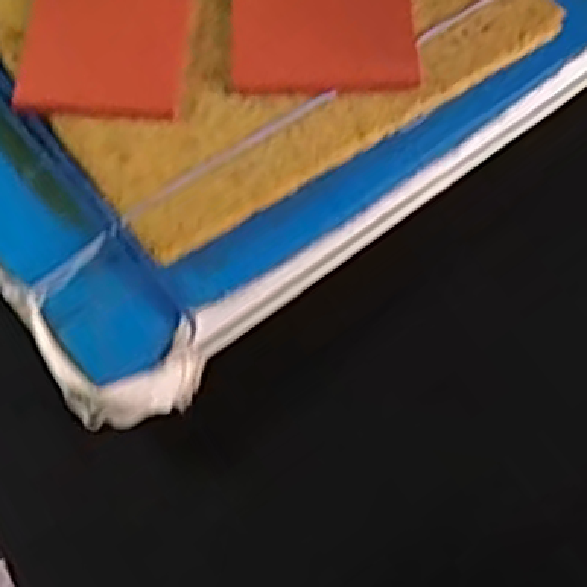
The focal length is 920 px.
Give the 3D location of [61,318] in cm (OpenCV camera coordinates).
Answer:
(-10.1, 1.1, 40.2)

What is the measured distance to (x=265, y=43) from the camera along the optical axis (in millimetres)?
455

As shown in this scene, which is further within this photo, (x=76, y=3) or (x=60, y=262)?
(x=76, y=3)

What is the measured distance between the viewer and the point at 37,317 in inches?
15.79

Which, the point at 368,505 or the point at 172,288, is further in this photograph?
the point at 368,505

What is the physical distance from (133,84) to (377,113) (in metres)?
0.118

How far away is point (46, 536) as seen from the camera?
1.509ft

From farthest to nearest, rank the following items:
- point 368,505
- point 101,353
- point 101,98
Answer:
1. point 368,505
2. point 101,98
3. point 101,353

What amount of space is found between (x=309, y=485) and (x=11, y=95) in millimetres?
246

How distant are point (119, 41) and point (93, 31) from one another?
0.048 ft

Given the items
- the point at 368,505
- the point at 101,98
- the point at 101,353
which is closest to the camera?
the point at 101,353

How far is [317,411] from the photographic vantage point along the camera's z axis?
1.614ft

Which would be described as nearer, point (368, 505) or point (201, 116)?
point (201, 116)

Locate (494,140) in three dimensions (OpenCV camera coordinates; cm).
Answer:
(10.1, -7.7, 46.4)

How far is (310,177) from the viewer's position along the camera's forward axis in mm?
431

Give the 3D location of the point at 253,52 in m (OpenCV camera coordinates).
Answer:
(-0.020, -0.118, 0.454)

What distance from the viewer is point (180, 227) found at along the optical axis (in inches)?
16.08

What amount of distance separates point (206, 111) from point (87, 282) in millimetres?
101

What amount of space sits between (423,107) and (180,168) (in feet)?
0.398

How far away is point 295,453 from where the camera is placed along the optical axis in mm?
487

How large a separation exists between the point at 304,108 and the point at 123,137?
8.6 cm

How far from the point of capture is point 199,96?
443 millimetres

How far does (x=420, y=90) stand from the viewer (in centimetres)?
44.3
